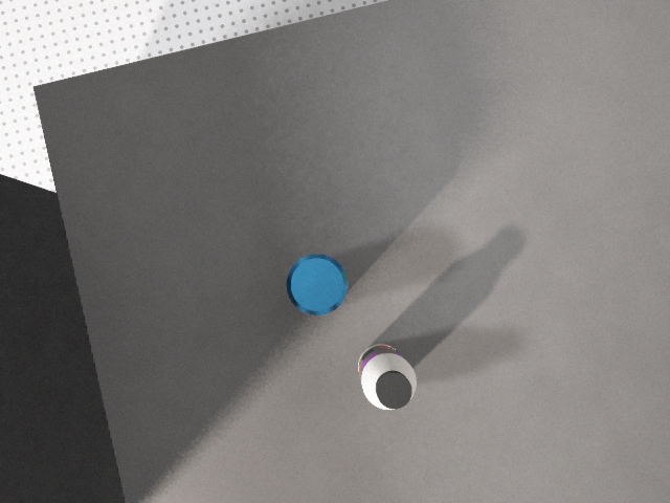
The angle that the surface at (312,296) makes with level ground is 0 deg.
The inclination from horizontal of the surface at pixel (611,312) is 0 deg.
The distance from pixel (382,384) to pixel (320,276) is 0.104 m.
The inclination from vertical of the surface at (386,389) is 90 deg.
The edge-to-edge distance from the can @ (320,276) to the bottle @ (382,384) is 0.058 m.
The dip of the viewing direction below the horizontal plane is 87 deg.
